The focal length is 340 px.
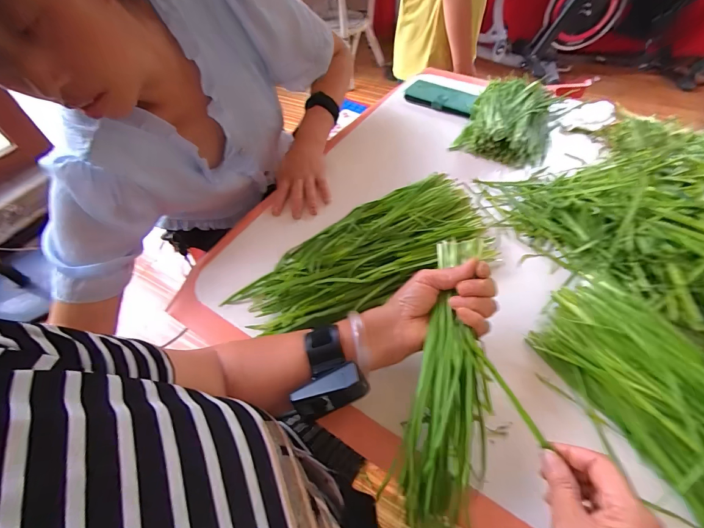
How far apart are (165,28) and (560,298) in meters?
0.594

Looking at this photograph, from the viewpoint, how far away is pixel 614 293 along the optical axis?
380 millimetres

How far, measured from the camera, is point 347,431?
13.98 inches

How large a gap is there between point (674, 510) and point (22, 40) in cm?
70.6

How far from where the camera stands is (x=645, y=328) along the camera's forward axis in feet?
1.152

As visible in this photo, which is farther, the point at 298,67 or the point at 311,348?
the point at 298,67

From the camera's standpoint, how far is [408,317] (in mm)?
351

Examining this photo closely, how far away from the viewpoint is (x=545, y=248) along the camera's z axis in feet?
1.584

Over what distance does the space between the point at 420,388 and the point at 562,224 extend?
0.338 metres

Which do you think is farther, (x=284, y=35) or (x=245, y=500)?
(x=284, y=35)

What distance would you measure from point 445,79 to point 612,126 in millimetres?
364

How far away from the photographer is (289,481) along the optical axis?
0.237 m

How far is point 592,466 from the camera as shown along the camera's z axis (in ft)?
0.872

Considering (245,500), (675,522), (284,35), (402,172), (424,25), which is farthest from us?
(424,25)

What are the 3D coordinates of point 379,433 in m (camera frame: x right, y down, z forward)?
(0.028, 0.176, 0.353)

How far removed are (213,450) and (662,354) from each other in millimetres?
421

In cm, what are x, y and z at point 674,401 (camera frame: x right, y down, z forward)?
(31.1, 13.3, 32.8)

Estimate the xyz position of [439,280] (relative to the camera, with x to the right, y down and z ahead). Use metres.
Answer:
(0.091, 0.017, 0.351)

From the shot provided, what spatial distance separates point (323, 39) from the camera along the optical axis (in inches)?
22.52

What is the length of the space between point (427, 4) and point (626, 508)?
3.507 ft

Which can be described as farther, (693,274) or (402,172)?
(402,172)

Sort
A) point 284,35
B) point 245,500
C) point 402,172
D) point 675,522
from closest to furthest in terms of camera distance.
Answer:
1. point 245,500
2. point 675,522
3. point 284,35
4. point 402,172

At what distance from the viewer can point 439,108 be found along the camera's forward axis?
711 mm
